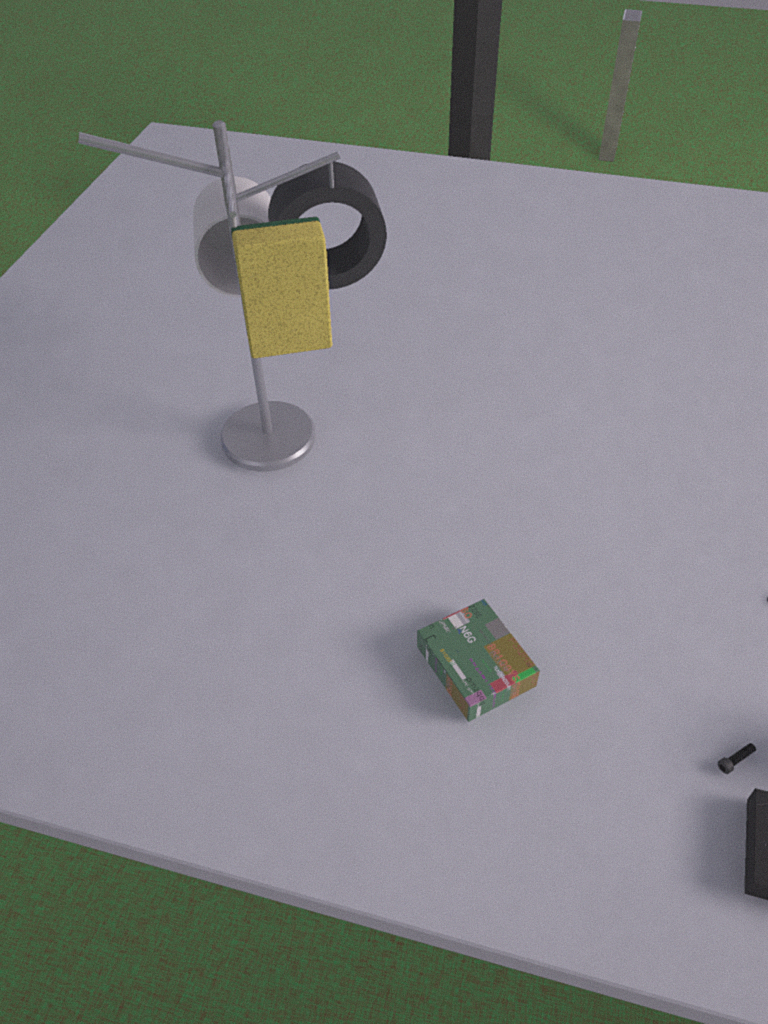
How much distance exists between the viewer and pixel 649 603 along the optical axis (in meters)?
0.84

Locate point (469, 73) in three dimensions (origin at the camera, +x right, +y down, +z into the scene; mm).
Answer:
(197, -1008, 2020)

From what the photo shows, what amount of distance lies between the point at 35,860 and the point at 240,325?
1.11 metres

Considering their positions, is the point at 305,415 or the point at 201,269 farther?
the point at 305,415

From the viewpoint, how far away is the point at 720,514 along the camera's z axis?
908 mm

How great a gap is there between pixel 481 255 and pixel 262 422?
0.46 meters

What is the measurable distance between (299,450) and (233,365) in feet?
0.62

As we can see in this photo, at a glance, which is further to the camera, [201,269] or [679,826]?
[201,269]

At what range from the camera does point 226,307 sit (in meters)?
1.16

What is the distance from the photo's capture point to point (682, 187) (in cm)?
134.7

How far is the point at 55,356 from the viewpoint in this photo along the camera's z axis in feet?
3.61

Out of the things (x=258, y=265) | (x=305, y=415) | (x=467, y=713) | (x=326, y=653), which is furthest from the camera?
(x=305, y=415)

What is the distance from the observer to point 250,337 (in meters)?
0.71

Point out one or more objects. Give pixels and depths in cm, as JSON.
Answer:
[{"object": "box", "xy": [477, 659], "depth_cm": 76.6}, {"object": "bolt", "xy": [735, 758], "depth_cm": 72.0}]

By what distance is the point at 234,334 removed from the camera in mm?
1123

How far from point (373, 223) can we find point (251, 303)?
0.19 m

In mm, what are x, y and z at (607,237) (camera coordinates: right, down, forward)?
(320, -393, 1258)

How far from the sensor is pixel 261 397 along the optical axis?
0.94m
